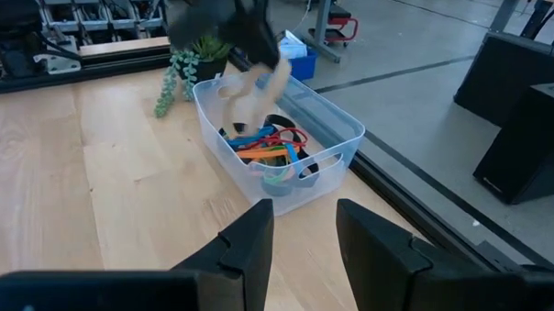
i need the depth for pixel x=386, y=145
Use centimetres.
About 185.1 centimetres
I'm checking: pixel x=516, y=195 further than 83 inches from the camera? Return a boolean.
False
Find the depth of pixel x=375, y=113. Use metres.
About 2.144 metres
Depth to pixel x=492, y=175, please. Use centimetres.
About 153.8 centimetres
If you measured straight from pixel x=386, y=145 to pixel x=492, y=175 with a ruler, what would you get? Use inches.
About 22.2 inches
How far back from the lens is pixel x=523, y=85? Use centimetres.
About 187.3 centimetres
